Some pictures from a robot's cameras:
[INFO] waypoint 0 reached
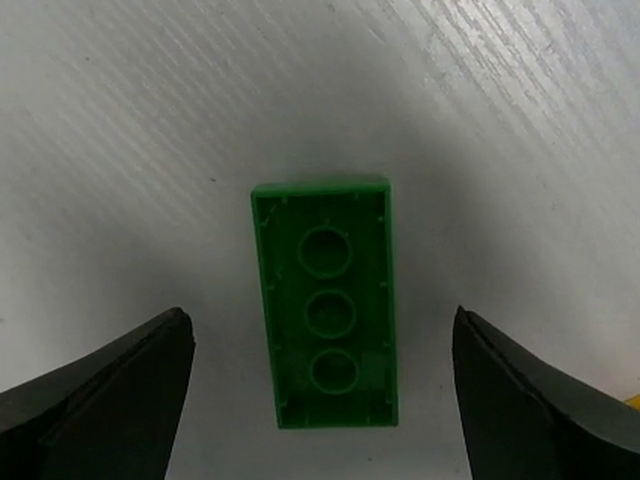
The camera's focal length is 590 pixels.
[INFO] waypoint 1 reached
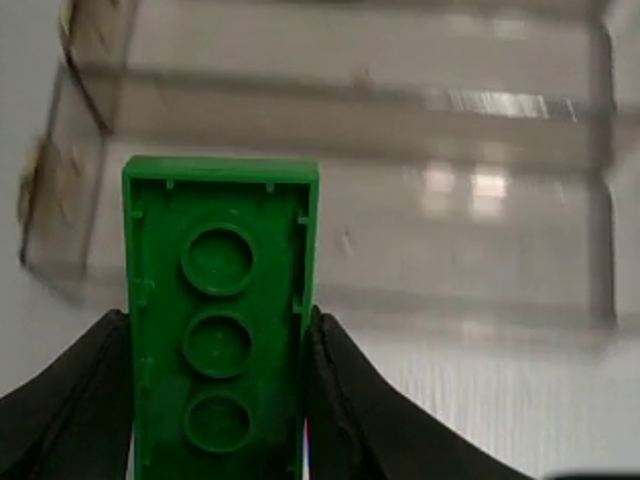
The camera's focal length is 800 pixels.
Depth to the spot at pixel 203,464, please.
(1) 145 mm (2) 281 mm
(1) 145 mm
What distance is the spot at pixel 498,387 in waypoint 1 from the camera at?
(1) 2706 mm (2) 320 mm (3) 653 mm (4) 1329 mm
(2) 320 mm
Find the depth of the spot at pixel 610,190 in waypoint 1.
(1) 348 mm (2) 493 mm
(1) 348 mm
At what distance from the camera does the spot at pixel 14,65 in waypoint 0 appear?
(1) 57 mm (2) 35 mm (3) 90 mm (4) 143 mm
(4) 143 mm
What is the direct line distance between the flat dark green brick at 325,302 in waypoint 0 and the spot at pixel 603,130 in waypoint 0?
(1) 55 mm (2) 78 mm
(2) 78 mm
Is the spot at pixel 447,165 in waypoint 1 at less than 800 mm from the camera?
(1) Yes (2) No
(1) Yes
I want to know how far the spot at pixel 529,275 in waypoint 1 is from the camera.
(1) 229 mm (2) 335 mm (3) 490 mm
(2) 335 mm
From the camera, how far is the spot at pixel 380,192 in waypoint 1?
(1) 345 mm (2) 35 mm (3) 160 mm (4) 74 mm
(1) 345 mm
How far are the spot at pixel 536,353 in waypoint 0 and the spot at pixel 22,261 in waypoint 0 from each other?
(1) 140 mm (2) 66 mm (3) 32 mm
(1) 140 mm
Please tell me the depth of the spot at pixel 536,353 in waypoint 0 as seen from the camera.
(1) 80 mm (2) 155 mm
(2) 155 mm
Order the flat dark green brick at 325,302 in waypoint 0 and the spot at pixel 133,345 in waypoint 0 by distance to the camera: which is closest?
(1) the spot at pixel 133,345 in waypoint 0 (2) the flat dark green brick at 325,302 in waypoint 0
(1) the spot at pixel 133,345 in waypoint 0
